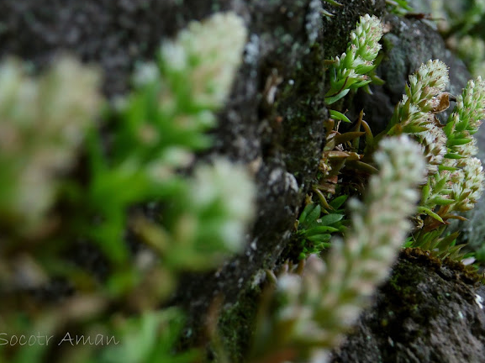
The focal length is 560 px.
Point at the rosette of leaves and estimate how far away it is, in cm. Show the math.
Pixel: (355, 59)
Endpoints: (329, 104), (377, 18)
Span in the image = √((377 - 329)² + (104 - 18)²) = 98 px
Real span ≈ 5.3 cm
Depth = focal length × real span / span in the image = 560 × 5.3 / 98 = 30.3 cm
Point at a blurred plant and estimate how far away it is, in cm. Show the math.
Pixel: (162, 129)
Endpoints: (98, 244), (229, 13)
Span in the image = √((229 - 98)² + (244 - 13)²) = 266 px
Real span ≈ 7.5 cm
Depth = focal length × real span / span in the image = 560 × 7.5 / 266 = 15.8 cm
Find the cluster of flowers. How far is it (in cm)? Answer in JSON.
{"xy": [355, 255], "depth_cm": 18.3}
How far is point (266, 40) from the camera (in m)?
0.216
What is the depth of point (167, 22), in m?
0.187
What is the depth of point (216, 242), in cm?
15.3
